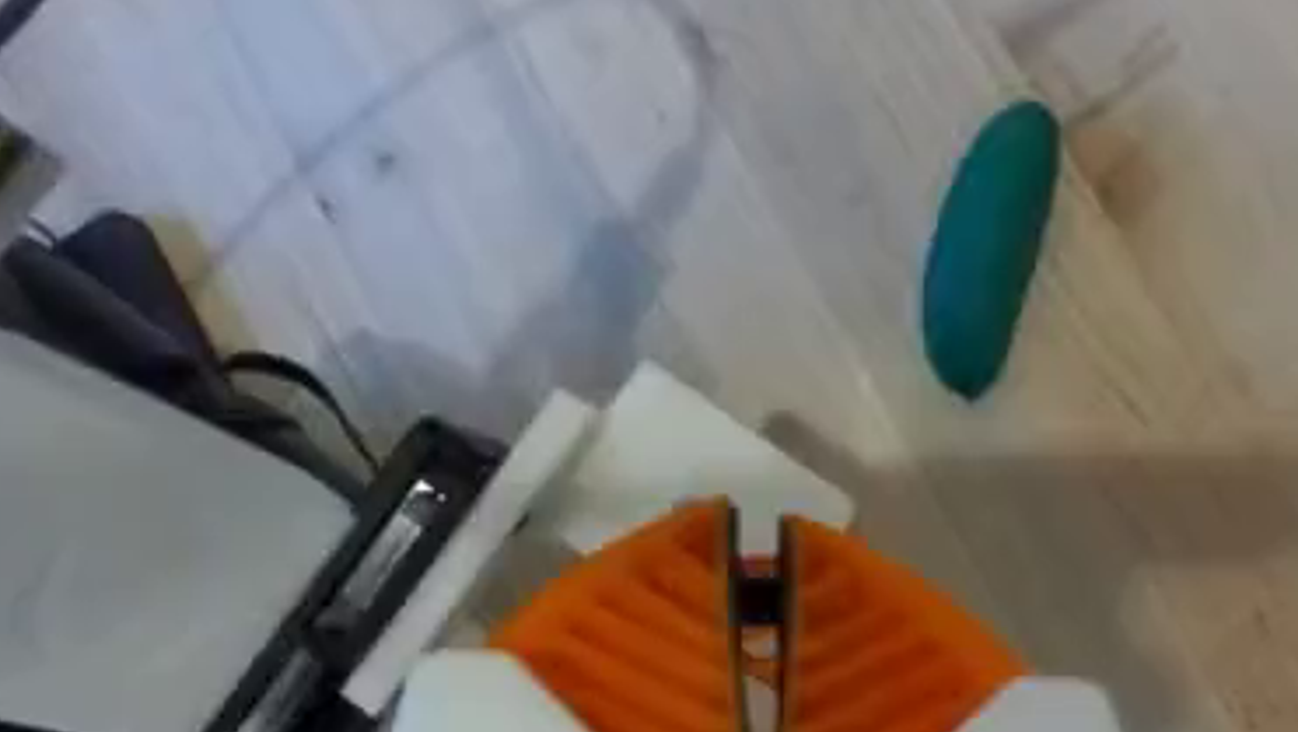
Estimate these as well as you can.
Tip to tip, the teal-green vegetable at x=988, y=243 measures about 89 millimetres.
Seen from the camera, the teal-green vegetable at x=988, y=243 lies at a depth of 383 millimetres.
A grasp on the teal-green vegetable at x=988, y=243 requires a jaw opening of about 32 millimetres.
